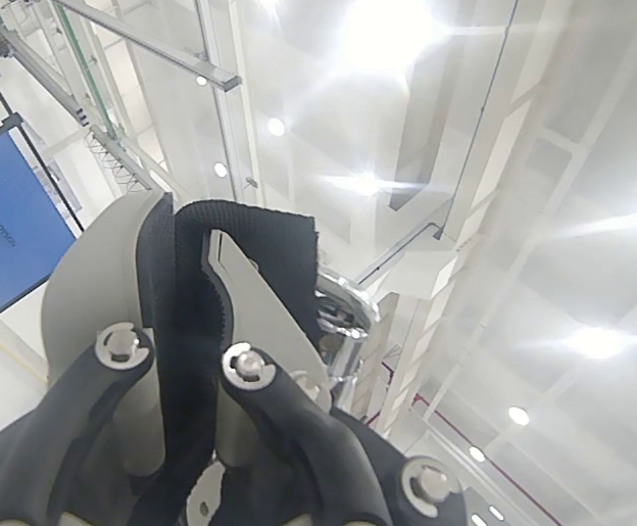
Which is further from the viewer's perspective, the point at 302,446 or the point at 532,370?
the point at 532,370

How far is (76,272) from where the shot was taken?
109mm

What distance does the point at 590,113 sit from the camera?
13.846ft

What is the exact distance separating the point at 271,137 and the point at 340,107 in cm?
114.0

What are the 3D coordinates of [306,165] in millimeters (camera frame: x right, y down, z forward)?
(-134, -1149, 5890)

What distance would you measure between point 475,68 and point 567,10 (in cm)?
74.8

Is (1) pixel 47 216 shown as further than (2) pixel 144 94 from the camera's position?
No

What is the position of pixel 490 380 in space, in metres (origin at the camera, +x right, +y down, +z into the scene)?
(2.213, 1.541, 7.189)

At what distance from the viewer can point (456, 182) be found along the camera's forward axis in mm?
5178

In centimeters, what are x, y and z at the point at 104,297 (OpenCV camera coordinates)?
(-4.9, 0.8, 10.7)

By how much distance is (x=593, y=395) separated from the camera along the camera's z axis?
6.031 metres

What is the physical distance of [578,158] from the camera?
4508 mm

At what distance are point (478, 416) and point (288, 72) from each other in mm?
5663

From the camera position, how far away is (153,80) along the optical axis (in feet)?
20.698

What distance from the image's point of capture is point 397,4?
13.164ft

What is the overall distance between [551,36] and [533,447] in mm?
5524

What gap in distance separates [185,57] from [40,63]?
2.794 metres

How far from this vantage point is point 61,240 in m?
3.420

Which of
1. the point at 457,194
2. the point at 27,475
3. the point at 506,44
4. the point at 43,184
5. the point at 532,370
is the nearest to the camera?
the point at 27,475

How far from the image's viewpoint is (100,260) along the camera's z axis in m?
0.111

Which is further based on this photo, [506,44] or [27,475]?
[506,44]

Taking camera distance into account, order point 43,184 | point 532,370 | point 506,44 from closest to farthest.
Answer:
point 43,184 < point 506,44 < point 532,370

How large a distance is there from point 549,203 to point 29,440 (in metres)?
5.357
